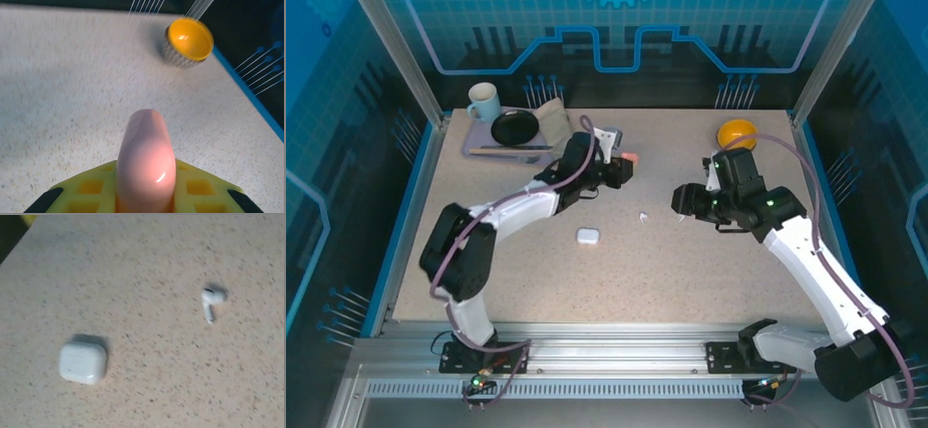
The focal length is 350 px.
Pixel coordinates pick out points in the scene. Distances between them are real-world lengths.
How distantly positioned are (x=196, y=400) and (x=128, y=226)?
0.206 metres

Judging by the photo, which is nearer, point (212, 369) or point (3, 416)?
point (212, 369)

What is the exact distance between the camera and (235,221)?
327 mm

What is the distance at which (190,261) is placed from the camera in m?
0.347

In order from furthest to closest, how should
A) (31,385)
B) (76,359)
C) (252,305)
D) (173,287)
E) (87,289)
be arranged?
(31,385)
(87,289)
(76,359)
(173,287)
(252,305)

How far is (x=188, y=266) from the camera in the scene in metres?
0.347

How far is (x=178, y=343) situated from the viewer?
34.2 centimetres

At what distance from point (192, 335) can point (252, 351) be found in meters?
0.061

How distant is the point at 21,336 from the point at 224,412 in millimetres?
286

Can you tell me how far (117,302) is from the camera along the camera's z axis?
0.388 meters

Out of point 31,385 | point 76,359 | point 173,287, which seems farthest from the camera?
point 31,385

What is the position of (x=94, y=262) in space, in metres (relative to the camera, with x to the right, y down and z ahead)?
(-0.055, -0.069, 0.414)

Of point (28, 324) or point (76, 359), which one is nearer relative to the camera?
point (76, 359)

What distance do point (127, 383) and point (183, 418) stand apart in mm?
74

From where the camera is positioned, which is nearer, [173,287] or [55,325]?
[173,287]

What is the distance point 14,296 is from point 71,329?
0.379 ft

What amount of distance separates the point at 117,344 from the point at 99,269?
0.092m

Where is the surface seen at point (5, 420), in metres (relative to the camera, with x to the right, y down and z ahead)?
(-0.177, 0.129, 0.459)

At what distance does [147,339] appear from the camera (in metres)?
0.361

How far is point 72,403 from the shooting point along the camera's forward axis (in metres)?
0.402

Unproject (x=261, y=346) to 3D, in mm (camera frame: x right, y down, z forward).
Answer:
(105, 22, 297)

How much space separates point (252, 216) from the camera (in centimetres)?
31.9

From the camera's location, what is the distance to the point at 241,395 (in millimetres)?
300
